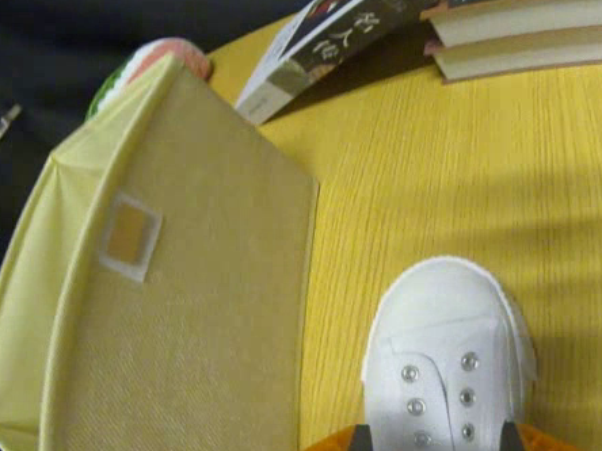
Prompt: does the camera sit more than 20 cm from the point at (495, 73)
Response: Yes

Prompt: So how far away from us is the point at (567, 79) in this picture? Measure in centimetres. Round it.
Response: 28 cm

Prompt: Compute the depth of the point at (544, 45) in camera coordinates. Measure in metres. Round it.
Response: 0.28 m

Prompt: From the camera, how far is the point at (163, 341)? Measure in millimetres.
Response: 208 mm

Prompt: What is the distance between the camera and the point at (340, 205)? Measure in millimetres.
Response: 351 mm

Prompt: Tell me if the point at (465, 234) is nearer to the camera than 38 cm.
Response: Yes

